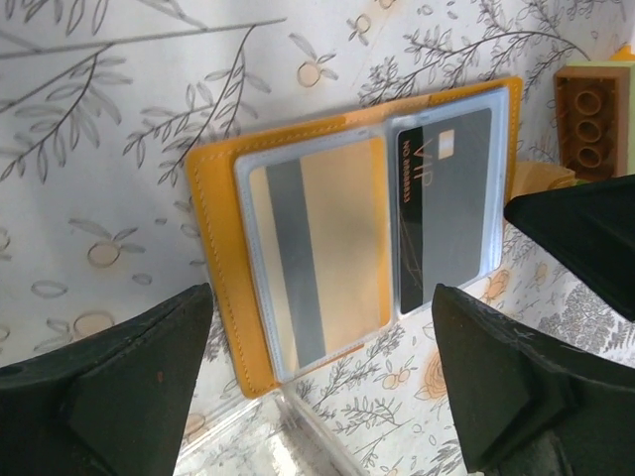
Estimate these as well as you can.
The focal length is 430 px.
[request] For the black VIP credit card, what's the left/right correction for the gripper in millimeters?
[reply] Right 52 mm
[request] How far ahead along the tool axis is the card holder located at (297,188) from the TCP in millimeters?
[reply] Approximately 33 mm
[request] How far should I advance the hand so its fingertips are level with the black VIP credit card in millimeters?
[reply] Approximately 70 mm
[request] Which side of the fingers is the card holder located at (297,188) on, and how far over in millimeters?
[reply] Left 10 mm
